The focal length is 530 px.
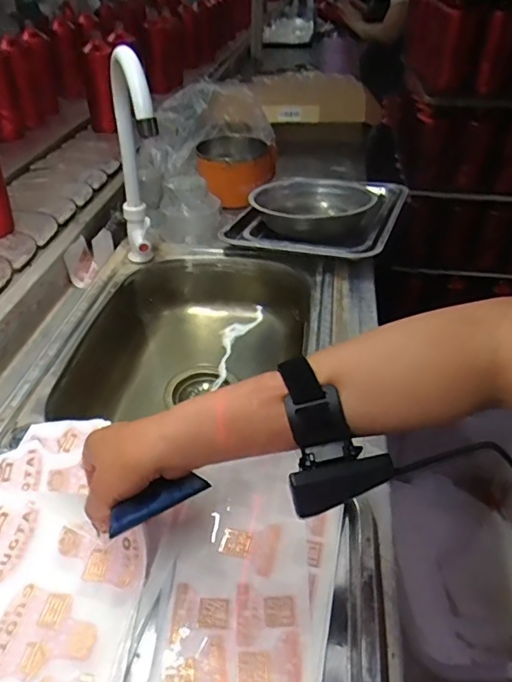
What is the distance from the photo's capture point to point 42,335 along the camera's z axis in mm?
753

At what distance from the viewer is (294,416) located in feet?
1.149

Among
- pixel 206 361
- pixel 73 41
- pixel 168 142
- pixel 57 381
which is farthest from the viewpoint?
pixel 73 41

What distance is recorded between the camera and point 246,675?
0.366 meters

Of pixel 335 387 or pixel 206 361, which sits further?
pixel 206 361

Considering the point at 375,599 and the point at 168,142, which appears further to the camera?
the point at 168,142

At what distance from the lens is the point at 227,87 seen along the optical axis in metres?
1.019

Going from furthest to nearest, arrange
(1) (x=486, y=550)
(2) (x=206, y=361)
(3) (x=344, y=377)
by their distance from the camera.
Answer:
(1) (x=486, y=550), (2) (x=206, y=361), (3) (x=344, y=377)

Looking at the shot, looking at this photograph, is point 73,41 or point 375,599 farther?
point 73,41

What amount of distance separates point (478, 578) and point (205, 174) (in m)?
0.998

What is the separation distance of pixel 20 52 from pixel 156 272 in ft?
2.611

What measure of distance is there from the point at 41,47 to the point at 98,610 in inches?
53.11

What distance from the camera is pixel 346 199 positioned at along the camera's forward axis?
0.921 meters

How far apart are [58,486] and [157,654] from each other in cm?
17.9

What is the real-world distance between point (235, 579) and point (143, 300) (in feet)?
1.706

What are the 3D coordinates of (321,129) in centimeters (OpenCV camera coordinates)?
(15.3, -49.7, 125.0)

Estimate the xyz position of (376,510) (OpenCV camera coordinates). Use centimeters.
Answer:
(10.5, 14.7, 46.2)

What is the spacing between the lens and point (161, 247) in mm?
895

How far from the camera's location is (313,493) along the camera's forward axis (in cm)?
35.8

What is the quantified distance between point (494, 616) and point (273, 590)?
34.95 inches

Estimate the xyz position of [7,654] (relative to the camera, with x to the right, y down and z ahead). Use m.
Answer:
(-0.178, 0.225, 0.380)

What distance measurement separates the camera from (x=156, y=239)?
911 mm

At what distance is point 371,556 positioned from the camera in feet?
1.386
